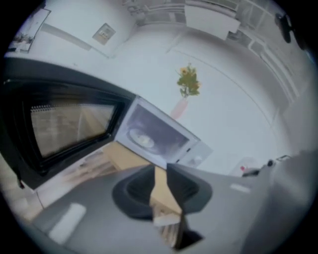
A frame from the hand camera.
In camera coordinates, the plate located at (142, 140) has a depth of 377 millimetres.
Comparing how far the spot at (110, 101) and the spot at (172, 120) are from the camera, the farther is the spot at (172, 120).
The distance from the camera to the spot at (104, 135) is 244 millimetres.
